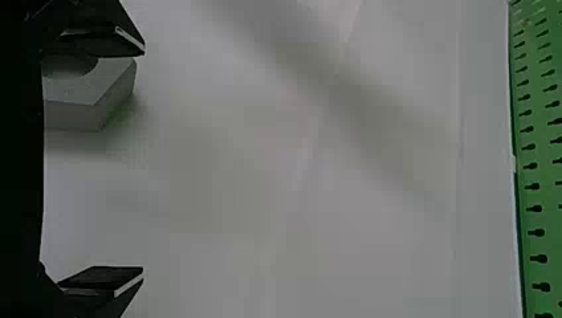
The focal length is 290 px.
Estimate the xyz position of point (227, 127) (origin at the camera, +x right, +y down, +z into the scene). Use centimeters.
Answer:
(-6.1, -3.8, 31.8)

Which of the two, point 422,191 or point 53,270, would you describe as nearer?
point 53,270

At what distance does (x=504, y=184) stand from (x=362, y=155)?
39.2 cm

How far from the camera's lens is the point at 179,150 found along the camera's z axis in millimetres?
283

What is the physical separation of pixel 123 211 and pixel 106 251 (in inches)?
1.32

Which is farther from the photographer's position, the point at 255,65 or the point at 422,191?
the point at 422,191

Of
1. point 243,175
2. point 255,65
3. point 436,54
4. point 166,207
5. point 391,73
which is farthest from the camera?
point 436,54

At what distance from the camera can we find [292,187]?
0.34m

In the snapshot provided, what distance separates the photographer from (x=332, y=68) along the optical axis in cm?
43.1

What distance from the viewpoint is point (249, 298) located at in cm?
27.7

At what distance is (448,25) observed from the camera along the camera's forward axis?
0.67 meters

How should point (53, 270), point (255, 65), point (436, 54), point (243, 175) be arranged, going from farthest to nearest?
point (436, 54), point (255, 65), point (243, 175), point (53, 270)

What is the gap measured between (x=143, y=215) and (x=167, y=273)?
5.5cm

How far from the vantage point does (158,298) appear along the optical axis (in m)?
0.24

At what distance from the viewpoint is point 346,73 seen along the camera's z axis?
444 mm

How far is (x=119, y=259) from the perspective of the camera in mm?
232

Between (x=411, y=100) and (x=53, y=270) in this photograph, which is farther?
(x=411, y=100)

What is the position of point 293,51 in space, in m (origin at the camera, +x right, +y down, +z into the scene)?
(0.016, -0.156, 0.401)

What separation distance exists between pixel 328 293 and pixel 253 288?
9.3 cm

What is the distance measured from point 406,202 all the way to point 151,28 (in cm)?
40.7

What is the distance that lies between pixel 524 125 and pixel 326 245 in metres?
0.64

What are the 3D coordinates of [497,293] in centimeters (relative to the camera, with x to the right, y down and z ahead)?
(36.4, 22.3, 47.8)

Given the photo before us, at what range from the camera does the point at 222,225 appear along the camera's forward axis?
0.28 m
